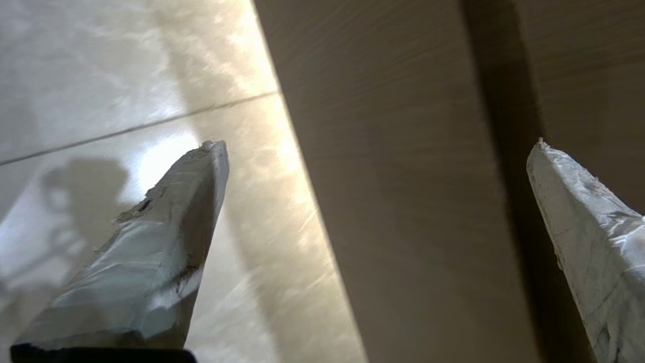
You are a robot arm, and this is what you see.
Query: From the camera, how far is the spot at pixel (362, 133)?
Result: ~30cm
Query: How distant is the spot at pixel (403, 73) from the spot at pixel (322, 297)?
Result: ~46cm
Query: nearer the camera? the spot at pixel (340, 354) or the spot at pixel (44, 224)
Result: the spot at pixel (44, 224)
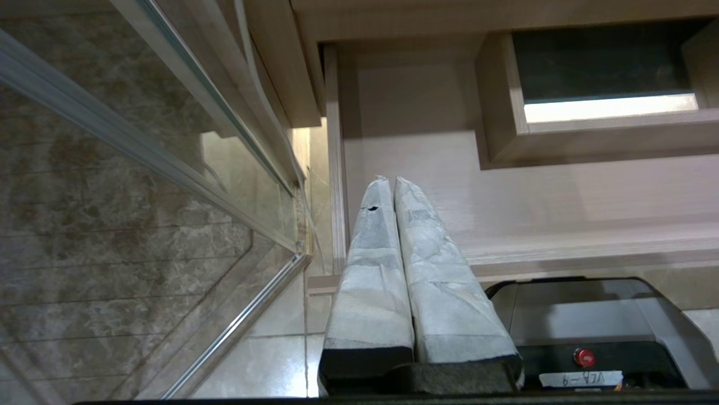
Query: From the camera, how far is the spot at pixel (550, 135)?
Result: ~52cm
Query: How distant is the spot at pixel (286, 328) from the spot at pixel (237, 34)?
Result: ~59cm
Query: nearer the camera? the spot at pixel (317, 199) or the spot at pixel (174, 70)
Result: the spot at pixel (174, 70)
